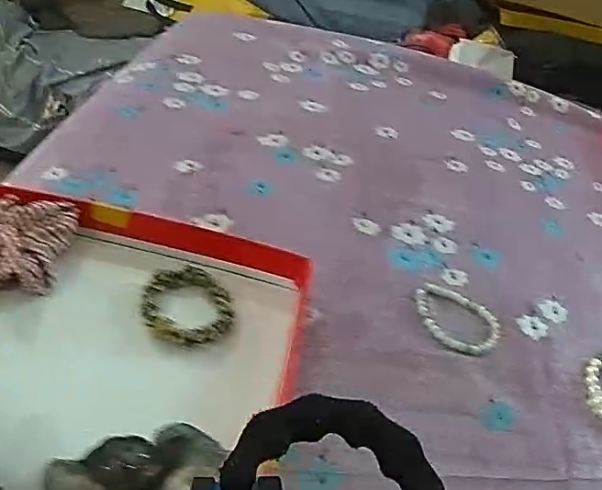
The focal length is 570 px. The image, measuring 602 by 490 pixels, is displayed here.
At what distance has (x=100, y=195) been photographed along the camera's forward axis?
16.33 inches

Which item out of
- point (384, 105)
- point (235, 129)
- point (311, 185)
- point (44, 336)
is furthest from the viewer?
point (384, 105)

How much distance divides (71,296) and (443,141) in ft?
1.344

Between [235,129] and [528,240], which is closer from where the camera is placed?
[528,240]

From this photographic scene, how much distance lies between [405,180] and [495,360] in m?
0.197

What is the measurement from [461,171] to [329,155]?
0.133 m

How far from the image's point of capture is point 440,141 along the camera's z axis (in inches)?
22.69

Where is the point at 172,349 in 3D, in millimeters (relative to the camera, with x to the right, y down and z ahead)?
(-74, 59, 313)

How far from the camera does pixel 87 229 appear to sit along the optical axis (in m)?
0.365

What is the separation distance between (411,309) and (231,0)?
1375 millimetres

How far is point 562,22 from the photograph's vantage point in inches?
49.29

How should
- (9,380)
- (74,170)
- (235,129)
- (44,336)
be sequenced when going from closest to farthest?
(9,380)
(44,336)
(74,170)
(235,129)

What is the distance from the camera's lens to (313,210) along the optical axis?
44.6 cm

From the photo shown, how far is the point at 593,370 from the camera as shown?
1.206ft

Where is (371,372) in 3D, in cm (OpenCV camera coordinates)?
(4.4, 7.7, 33.7)

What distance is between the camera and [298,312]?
334mm

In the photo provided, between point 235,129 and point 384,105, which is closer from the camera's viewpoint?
point 235,129

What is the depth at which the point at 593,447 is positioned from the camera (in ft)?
1.064

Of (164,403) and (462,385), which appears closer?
(164,403)

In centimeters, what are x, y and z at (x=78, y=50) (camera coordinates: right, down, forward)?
(-58.6, -55.7, 140.7)

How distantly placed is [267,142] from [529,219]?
25.3cm

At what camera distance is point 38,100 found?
1.318m

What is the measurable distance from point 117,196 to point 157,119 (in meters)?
0.123
